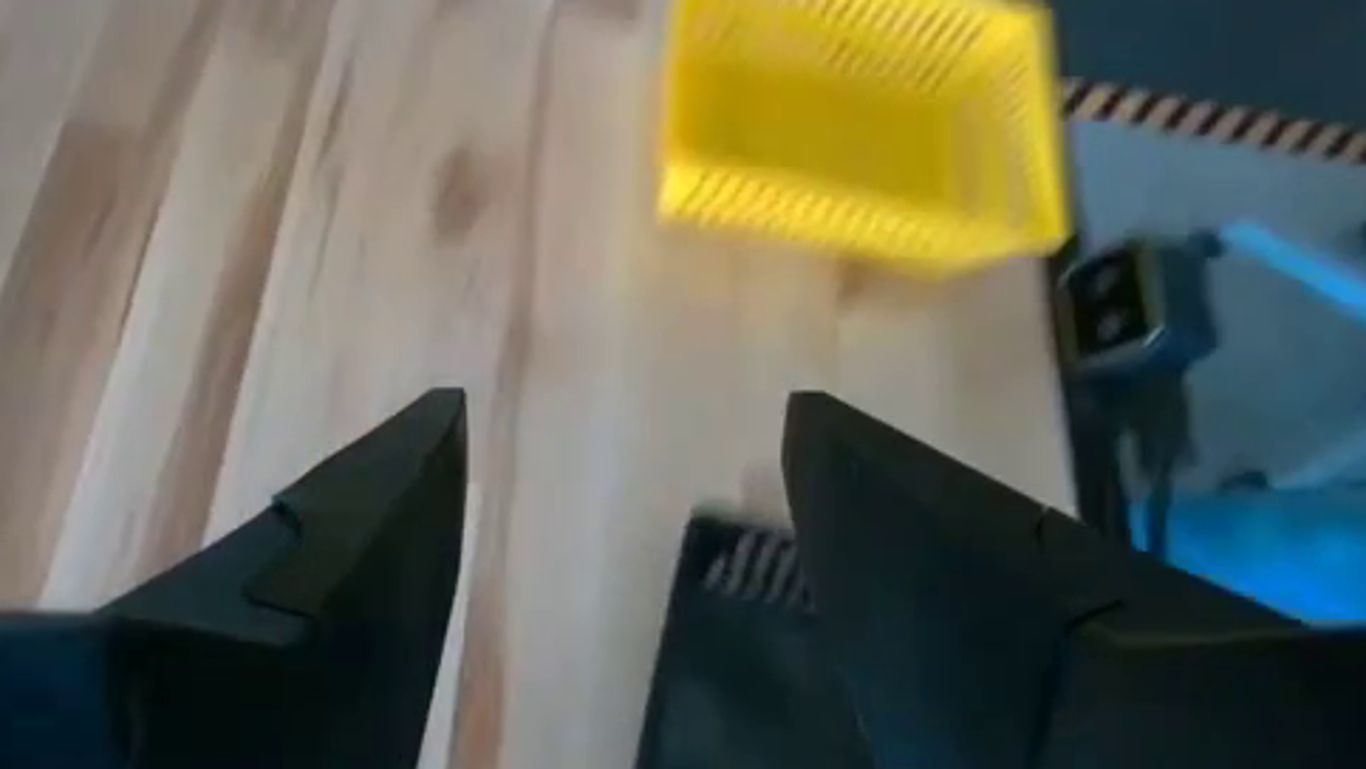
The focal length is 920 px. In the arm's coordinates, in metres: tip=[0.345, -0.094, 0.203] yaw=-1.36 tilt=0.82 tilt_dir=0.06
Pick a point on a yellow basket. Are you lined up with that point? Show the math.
Yellow basket: at (858, 128)
Going straight down, the gripper lands at: (492, 622)
Offset right in the image: about 0.157 m
Offset up in the image: about 0.208 m
Image right, in the arm's axes = (cos(yaw), sin(yaw)) = (cos(-1.36), sin(-1.36)) = (0.209, -0.978)
Image up, in the arm's axes = (-sin(yaw), cos(yaw)) = (0.978, 0.209)
Move = offset right * image right + offset up * image up = 0.157 * (0.209, -0.978) + 0.208 * (0.978, 0.209) = (0.236, -0.110) m
Target = tip + move = (0.345, -0.094) + (0.236, -0.110) = (0.581, -0.204) m
Distance to move = sqrt(0.236^2 + (-0.110)^2) = 0.260 m
Lined up (within 0.02 m)? 0.260 >= 0.02, so no
